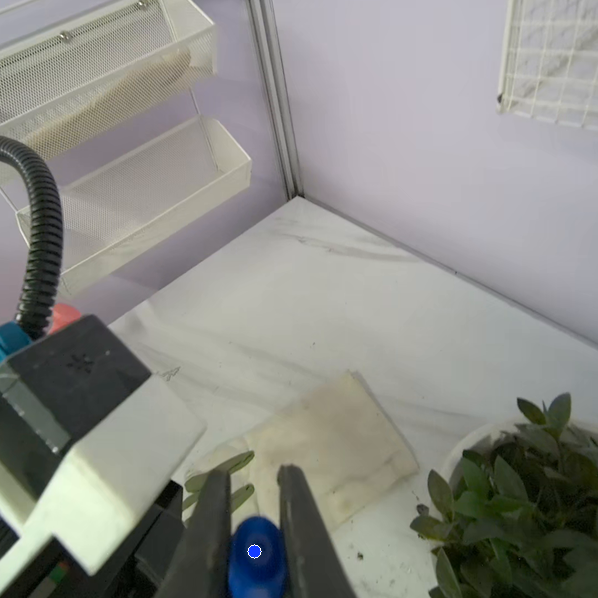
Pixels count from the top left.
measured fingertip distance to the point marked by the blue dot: 2.4 cm.
